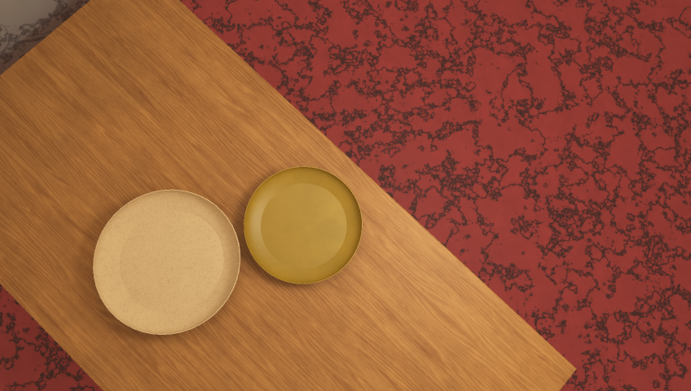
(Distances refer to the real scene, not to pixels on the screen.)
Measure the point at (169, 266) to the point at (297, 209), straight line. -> About 23.4 cm.
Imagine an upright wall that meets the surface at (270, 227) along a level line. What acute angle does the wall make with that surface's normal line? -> About 0°.
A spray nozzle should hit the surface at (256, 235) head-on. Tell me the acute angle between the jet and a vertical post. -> About 25°.
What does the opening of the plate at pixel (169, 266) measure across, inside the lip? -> About 23.2 cm.
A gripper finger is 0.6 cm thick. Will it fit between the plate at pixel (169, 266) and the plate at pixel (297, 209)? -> Yes.
